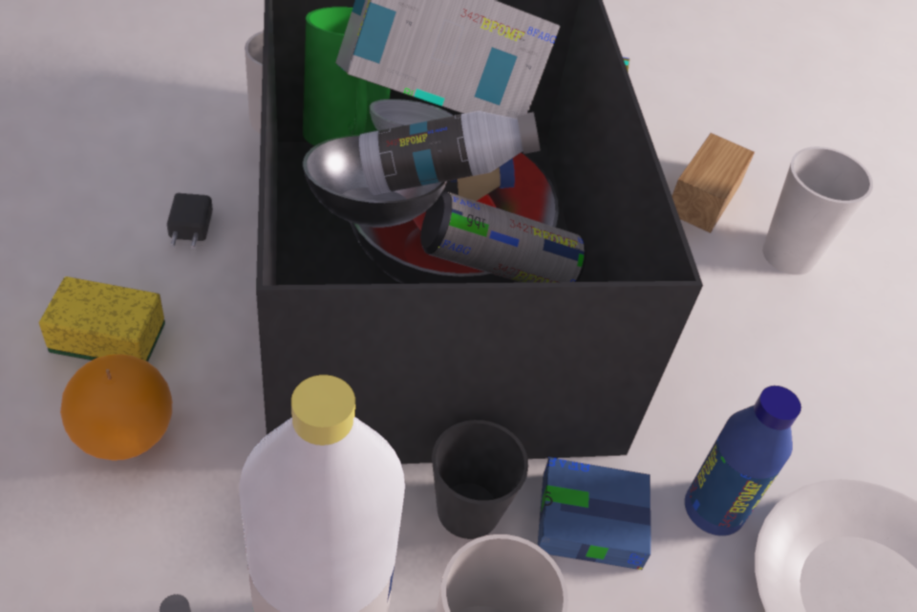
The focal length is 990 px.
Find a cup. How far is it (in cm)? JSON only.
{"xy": [477, 474], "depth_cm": 79.5}
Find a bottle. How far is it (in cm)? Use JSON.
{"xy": [443, 149], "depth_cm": 75.4}
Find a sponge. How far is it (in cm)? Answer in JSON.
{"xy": [101, 320], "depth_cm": 82.2}
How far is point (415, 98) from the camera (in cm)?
102.1
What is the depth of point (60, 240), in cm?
92.7
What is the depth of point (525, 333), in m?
0.694
